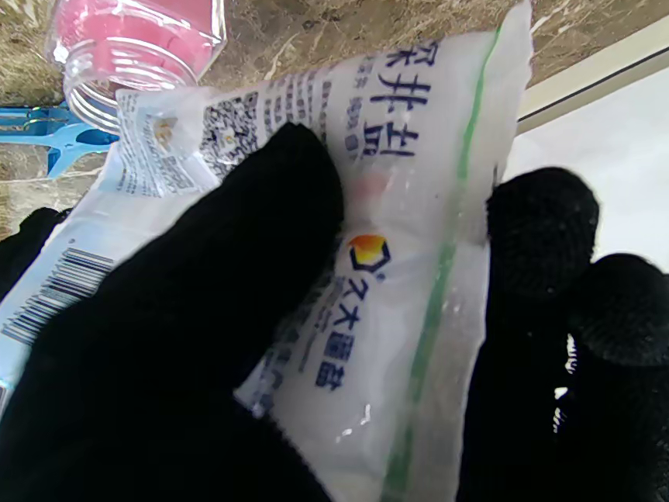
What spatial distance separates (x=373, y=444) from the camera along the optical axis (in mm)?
80

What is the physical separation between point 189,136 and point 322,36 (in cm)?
24.7

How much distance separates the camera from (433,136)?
92 mm

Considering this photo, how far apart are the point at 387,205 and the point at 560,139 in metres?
0.47

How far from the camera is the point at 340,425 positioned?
0.08 m

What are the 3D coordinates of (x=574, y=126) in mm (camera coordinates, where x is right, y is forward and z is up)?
(270, 461, 141)

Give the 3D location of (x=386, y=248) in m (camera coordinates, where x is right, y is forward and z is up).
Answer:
(0.011, 0.090, 0.000)

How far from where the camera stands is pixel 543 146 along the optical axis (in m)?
0.48

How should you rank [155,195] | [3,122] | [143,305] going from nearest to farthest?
[143,305] → [155,195] → [3,122]

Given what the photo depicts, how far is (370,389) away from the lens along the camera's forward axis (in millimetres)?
82

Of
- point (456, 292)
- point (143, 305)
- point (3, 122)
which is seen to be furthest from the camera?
point (3, 122)

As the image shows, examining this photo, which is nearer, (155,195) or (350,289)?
(350,289)

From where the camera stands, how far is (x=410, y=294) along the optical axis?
0.286 ft

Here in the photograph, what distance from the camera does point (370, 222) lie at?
92 millimetres

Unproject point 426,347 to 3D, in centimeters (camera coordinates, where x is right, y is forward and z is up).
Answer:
(1.9, 8.5, -1.9)

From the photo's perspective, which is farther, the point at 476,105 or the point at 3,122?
the point at 3,122

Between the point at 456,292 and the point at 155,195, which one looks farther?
the point at 155,195

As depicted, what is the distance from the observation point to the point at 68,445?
0.06 metres

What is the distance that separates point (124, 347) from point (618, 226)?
0.48 meters

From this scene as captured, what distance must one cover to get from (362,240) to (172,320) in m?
0.04

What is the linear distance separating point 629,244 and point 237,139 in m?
0.43

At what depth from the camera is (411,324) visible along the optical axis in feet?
0.28

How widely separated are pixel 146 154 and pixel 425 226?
0.338 ft
